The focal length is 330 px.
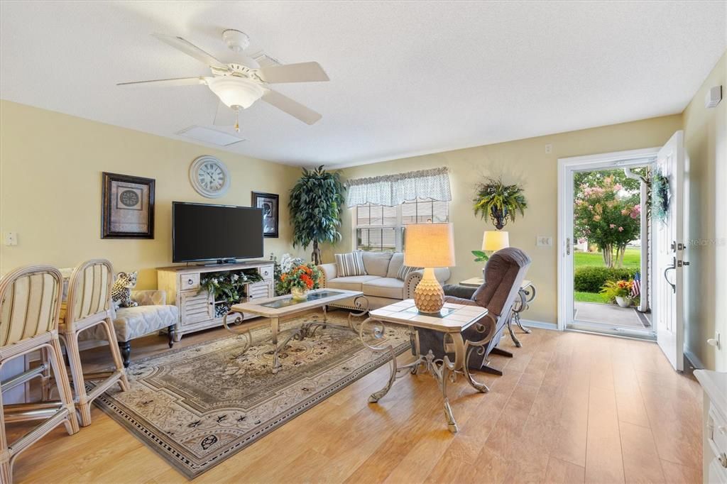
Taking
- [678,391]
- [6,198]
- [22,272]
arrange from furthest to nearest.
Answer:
[6,198] → [678,391] → [22,272]

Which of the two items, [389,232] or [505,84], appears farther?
[389,232]

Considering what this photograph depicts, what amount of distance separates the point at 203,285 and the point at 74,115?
7.44ft

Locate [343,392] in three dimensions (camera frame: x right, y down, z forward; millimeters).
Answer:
(-146, 1130, 2475)

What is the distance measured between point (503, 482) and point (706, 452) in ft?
2.68

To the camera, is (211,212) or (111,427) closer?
(111,427)

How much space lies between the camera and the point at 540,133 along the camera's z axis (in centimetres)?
420

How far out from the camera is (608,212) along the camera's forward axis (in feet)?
20.9

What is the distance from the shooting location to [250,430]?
1.99 meters

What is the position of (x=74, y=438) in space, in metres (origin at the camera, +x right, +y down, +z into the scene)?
(-1.69, 1.16, 1.94)

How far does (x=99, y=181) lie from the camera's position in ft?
12.3

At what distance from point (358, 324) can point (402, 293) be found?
2.38 feet

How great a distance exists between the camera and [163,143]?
4285mm

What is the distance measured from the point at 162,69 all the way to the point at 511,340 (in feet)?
13.9

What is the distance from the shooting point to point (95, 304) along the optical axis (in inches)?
92.8

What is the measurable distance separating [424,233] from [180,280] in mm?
3123

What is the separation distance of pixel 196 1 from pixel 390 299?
12.1 ft

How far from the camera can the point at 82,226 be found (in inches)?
143

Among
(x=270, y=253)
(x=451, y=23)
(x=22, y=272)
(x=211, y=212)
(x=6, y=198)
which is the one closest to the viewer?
(x=22, y=272)

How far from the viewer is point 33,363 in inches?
124

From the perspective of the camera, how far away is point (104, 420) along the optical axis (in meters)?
2.13

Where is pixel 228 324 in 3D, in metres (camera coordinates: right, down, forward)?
(-1.84, 1.13, 4.52)

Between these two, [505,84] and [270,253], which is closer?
[505,84]
